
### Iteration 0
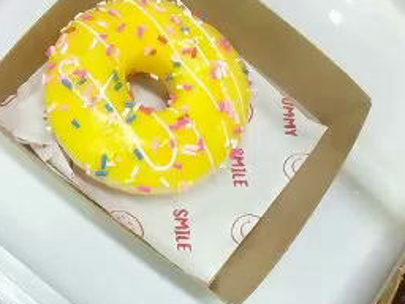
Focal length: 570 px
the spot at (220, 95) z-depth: 247 mm

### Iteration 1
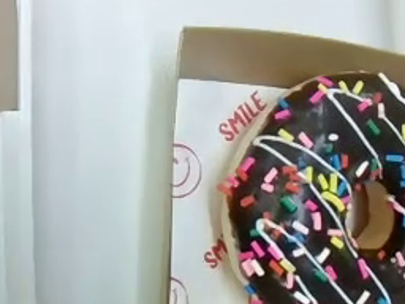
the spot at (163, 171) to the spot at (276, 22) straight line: 69 mm
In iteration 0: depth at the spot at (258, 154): 283 mm
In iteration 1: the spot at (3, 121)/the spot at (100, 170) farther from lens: the spot at (100, 170)
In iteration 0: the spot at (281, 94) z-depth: 296 mm
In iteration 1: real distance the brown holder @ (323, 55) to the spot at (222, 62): 33 mm
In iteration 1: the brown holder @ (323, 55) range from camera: 183 mm
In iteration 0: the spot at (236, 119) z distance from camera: 249 mm
